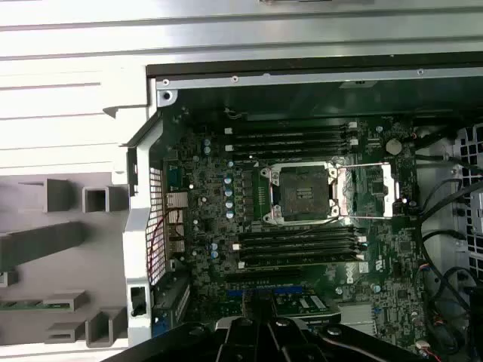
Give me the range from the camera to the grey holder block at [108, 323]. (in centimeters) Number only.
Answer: 36
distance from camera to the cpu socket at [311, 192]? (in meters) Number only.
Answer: 0.36
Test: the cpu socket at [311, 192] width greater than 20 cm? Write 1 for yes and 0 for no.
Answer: 0
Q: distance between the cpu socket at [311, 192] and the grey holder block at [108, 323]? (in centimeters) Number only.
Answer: 29
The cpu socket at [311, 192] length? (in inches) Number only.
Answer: 5
